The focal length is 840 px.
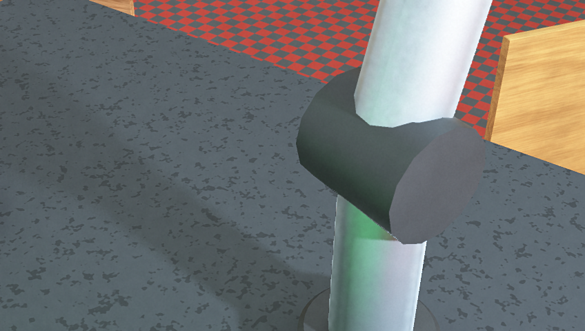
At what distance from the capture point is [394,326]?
0.54m

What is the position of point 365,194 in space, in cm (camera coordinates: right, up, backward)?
(4.0, -1.6, -45.8)

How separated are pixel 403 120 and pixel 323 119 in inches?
1.98

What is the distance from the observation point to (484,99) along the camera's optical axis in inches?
90.94

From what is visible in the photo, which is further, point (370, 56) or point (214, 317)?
point (214, 317)

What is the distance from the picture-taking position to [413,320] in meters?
0.56

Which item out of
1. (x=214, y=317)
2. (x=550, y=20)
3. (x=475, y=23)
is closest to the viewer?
(x=475, y=23)

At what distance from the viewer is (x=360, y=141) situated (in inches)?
18.13

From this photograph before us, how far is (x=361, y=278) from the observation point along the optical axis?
513 millimetres

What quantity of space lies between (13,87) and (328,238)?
1.315ft

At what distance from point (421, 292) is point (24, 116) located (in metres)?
0.44

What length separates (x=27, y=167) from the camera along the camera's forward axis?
77.4 cm

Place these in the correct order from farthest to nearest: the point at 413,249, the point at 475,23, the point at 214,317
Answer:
the point at 214,317
the point at 413,249
the point at 475,23

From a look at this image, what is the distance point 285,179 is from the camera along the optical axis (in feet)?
2.52

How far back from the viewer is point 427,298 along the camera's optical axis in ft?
2.12

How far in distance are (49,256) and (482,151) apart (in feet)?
1.22

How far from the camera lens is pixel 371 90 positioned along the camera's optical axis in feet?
1.50

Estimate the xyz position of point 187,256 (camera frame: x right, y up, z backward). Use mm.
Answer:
(-84, -73, -680)

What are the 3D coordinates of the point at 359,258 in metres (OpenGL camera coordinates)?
(0.040, -0.056, -0.505)

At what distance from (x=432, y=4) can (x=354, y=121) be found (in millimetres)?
80

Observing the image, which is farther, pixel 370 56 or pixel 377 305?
pixel 377 305

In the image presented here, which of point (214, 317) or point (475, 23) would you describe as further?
point (214, 317)

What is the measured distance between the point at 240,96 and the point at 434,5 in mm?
481
